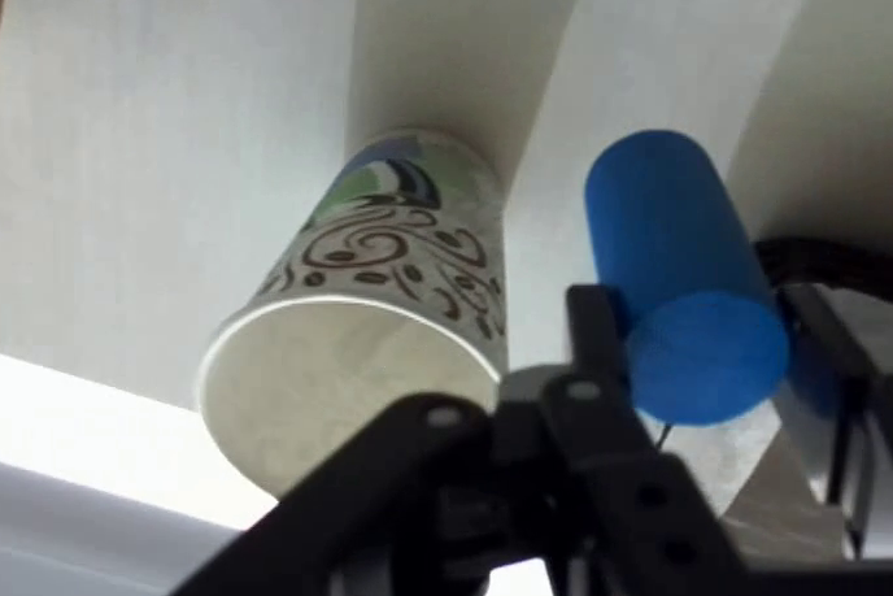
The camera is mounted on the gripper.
Filling the blank in 'the blue cylinder at pixel (680, 273) is to the ___ of the cup', which word makes it true, right or left?
right
Measured horizontally, which side edge of the photo is a shorter distance from the blue cylinder at pixel (680, 273): right or left?
right
Cutting a taut straight cable from the camera to each object, which object, the cup or the blue cylinder at pixel (680, 273), gets the shorter cable?
the blue cylinder
With focus locked on the blue cylinder at pixel (680, 273), does the cup sit behind the focus or in front of the focus?
behind the focus
